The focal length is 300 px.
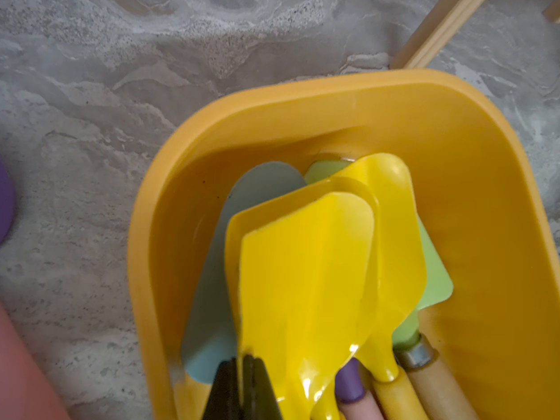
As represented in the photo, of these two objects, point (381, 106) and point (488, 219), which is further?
point (488, 219)

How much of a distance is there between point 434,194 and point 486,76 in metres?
0.127

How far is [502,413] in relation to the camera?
6.48 inches

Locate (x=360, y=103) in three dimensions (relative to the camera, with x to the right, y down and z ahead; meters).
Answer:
(0.031, -0.039, 0.123)

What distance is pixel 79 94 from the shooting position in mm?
130

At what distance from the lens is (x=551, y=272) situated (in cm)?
14.1

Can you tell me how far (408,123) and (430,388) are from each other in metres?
0.126

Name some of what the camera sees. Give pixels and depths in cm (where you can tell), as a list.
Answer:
- yellow shovel [306, 275]
- storage box [329, 89]: 10.6 cm

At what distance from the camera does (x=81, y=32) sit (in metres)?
0.132

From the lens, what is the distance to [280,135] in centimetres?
12.1

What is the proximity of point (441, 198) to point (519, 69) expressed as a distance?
161 mm

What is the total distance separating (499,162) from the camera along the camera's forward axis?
145 millimetres

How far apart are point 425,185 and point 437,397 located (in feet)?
0.332

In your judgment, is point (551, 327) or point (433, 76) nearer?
point (433, 76)

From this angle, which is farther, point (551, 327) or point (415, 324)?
point (415, 324)

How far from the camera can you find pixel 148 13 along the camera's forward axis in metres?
0.146

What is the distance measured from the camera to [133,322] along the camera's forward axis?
0.131 meters

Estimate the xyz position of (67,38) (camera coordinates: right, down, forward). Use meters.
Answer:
(-0.102, -0.078, 0.130)
